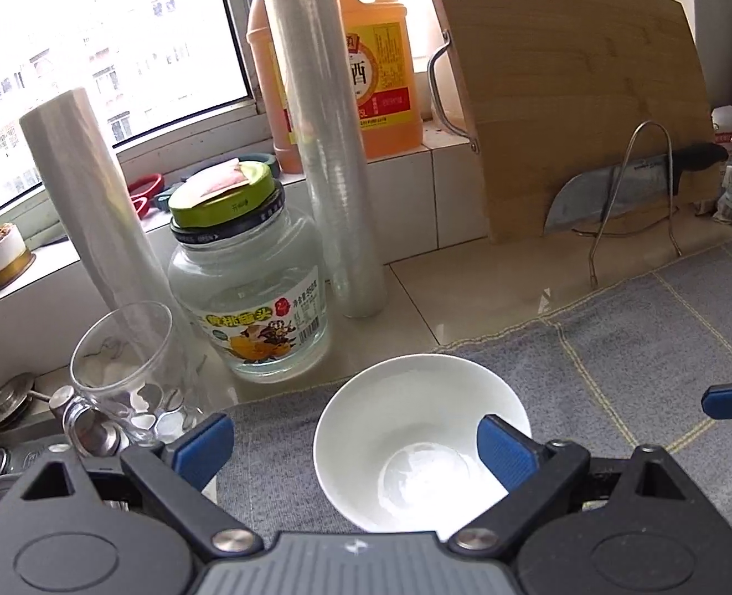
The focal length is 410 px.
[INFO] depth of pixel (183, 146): 39.4 centimeters
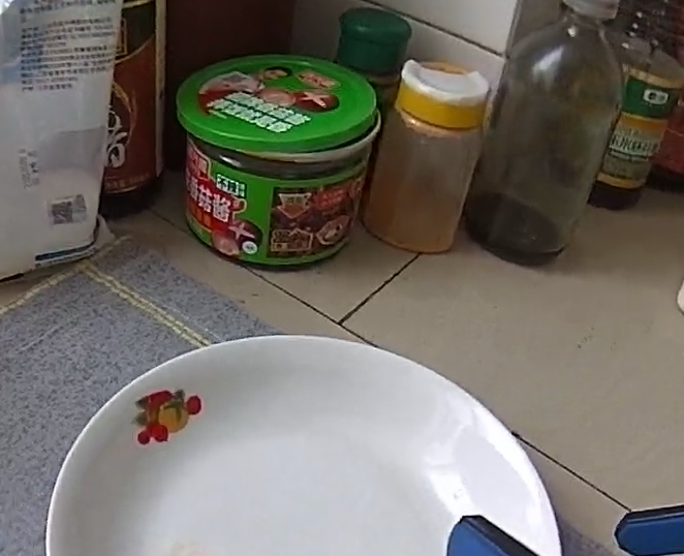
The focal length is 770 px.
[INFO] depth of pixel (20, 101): 32.4 centimeters
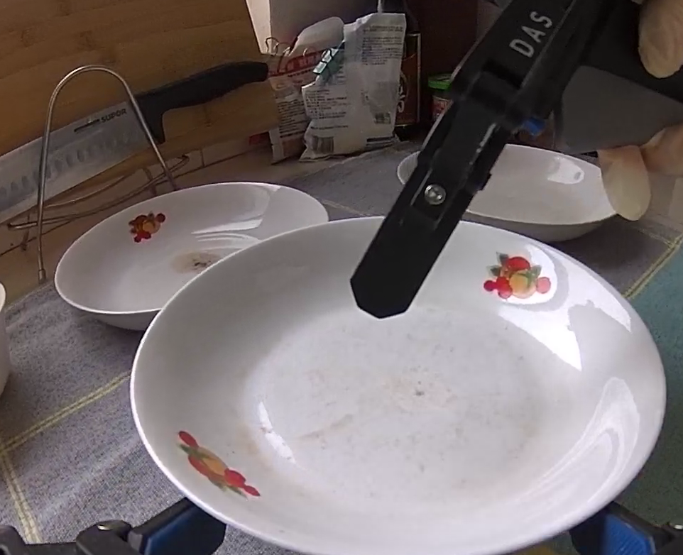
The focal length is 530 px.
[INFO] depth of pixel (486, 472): 14.5 centimeters
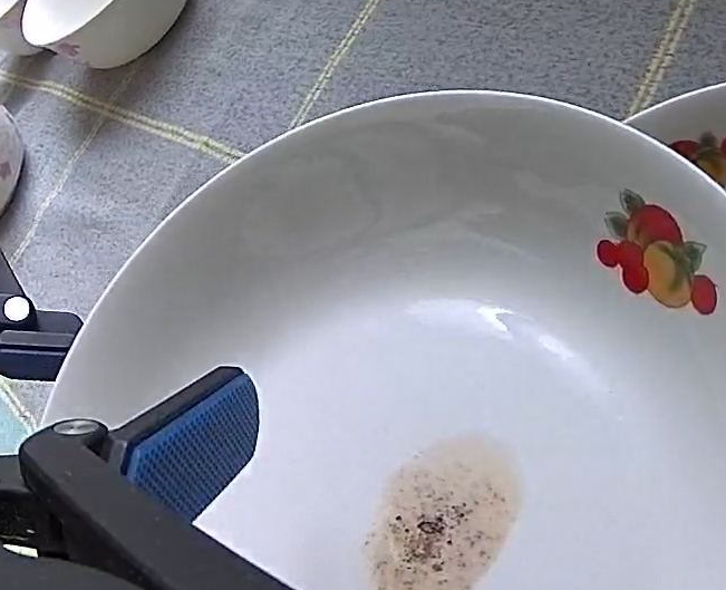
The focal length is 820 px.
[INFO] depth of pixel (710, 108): 20.2 centimeters
